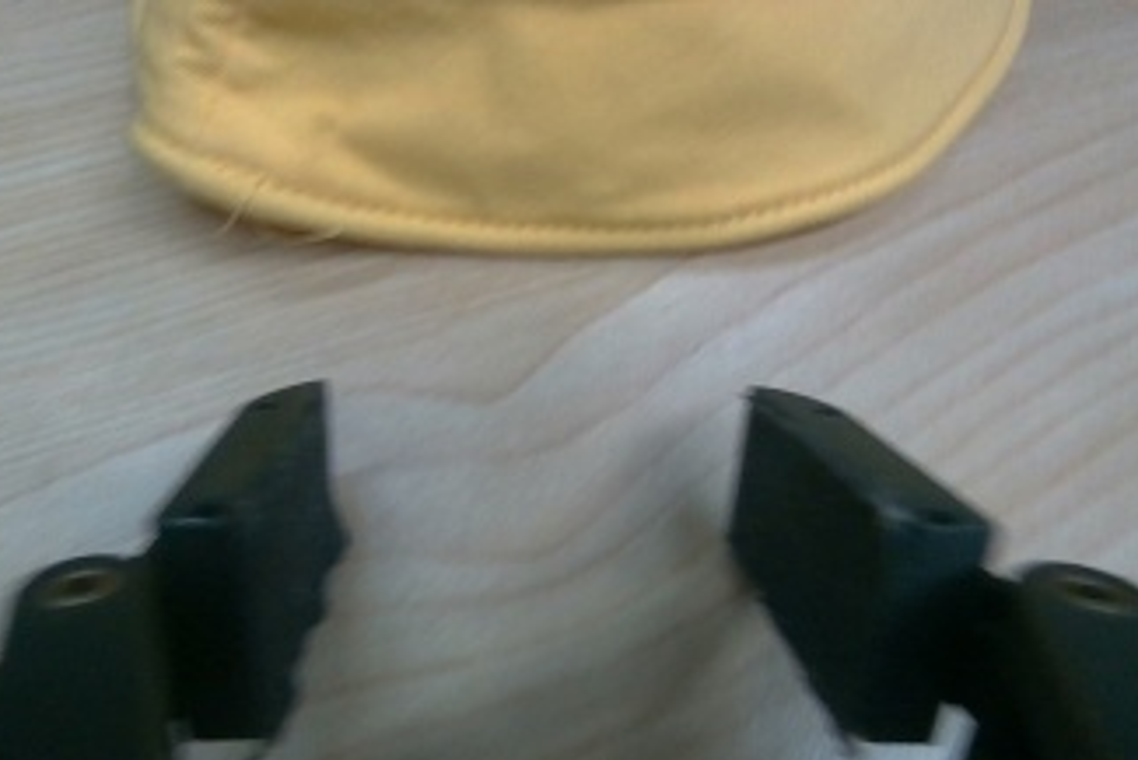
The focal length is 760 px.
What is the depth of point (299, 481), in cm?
8.0
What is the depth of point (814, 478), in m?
0.076
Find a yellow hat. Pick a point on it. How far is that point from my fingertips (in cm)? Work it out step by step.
Where the fingertips would meet: at (530, 471), depth ≈ 11.4 cm
Yellow hat: at (425, 124), depth ≈ 11.4 cm
Forward = object depth − fingertip depth = 11.4 − 11.4 = 0.0 cm
Right of the fingertips ≈ -1.6 cm
Down from the fingertips ≈ -5.2 cm
Total distance = √(forward² + right² + down²) = √(0.0² + (-1.6)² + (-5.2)²) = 5.4 cm
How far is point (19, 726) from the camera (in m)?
0.053
